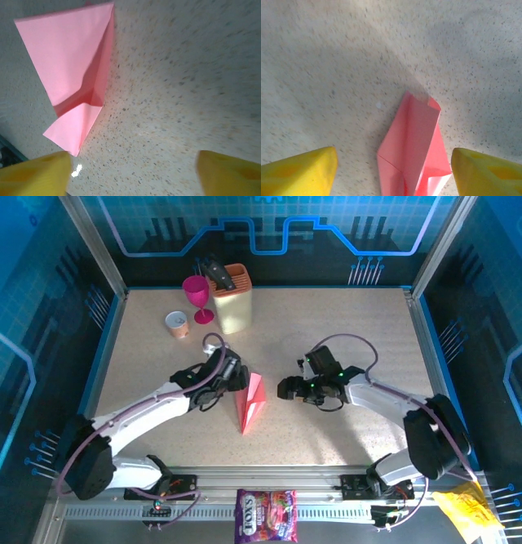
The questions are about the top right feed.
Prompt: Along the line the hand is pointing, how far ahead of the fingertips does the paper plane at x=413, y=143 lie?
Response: It's 8.0 cm.

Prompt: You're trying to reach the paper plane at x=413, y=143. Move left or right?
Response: Going by the photo, right.

